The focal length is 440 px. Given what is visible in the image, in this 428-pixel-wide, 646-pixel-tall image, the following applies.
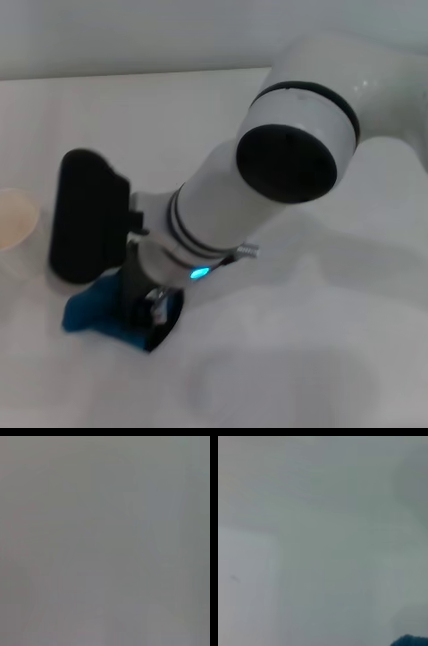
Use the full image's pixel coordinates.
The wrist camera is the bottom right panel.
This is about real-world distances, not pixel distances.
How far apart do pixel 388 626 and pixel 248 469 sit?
0.387ft

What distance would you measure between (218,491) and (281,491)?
34 mm

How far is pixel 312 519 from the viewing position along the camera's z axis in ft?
0.789

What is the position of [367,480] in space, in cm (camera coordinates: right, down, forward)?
(2.5, -3.5, 25.3)

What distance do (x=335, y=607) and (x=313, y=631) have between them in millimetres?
16

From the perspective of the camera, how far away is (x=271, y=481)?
25.1 cm

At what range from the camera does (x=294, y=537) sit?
0.771ft

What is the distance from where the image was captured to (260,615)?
0.214 m

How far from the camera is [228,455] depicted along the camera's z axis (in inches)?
10.15

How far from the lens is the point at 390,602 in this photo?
0.718ft

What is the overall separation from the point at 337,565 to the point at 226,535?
5.9 cm

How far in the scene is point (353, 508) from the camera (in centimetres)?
24.5

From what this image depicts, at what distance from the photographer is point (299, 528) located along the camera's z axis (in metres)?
0.238

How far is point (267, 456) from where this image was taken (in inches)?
10.21

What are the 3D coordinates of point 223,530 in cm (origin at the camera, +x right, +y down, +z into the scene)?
(-5.1, -0.5, 23.6)

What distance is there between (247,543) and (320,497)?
0.048m

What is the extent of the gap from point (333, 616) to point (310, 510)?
0.204ft

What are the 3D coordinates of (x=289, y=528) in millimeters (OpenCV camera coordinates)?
(-18, -6, 237)
